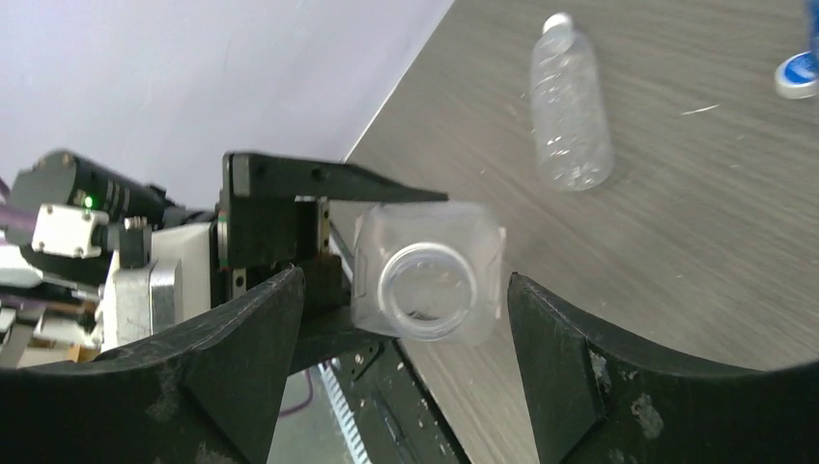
Prompt: If the cap seen at (797, 86) is nudged a bit to the right in the camera view, does the horizontal gap between it and the wider bottle seen at (576, 152) shrink?
Response: no

Prompt: Seen from the reverse side of a transparent slide of this photo, which side of the cap seen at (797, 86) is the wider bottle seen at (576, 152) on: right or left?
Response: right

